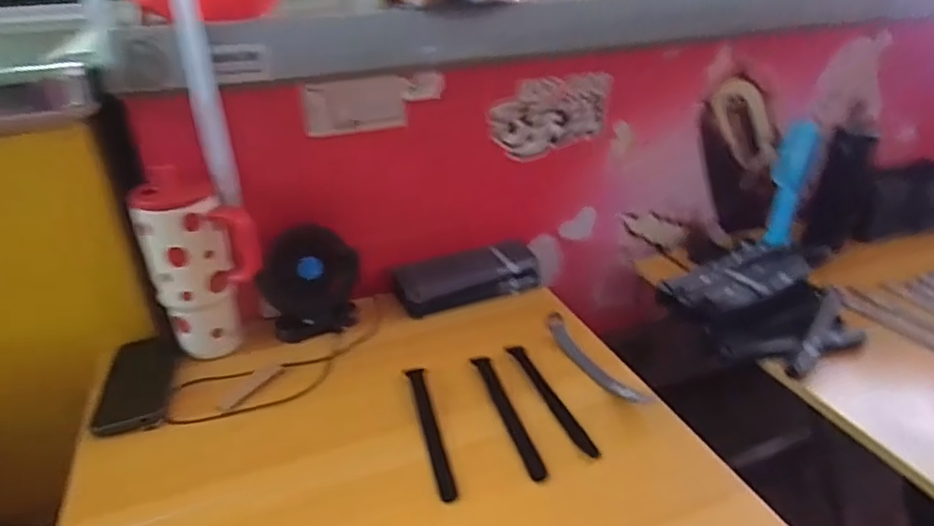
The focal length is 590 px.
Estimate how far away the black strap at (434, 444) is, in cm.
62.3
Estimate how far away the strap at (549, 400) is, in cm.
66.4
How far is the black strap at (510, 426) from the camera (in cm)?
64.3
